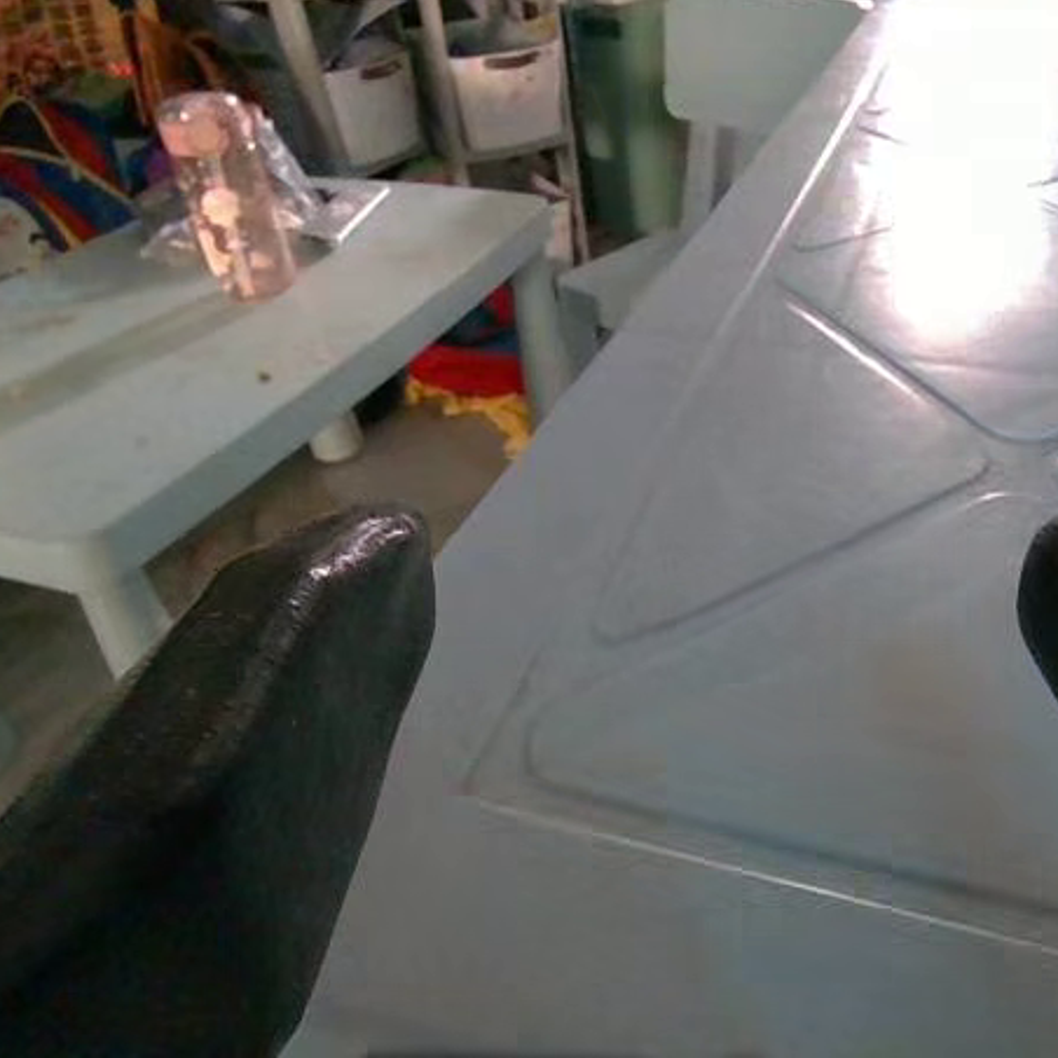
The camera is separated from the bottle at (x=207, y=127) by 88.4 cm.
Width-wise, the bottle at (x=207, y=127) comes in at 8.1 cm.
